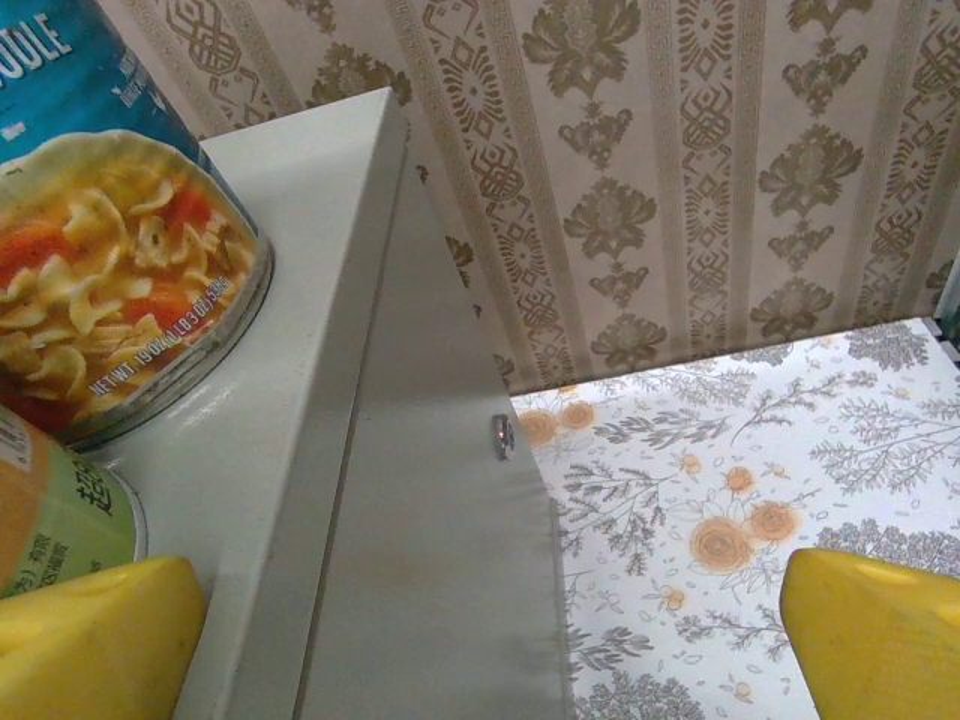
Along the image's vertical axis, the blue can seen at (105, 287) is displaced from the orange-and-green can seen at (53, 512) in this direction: up.
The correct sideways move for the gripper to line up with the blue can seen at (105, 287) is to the left.
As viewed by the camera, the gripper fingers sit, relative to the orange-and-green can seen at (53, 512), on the right.
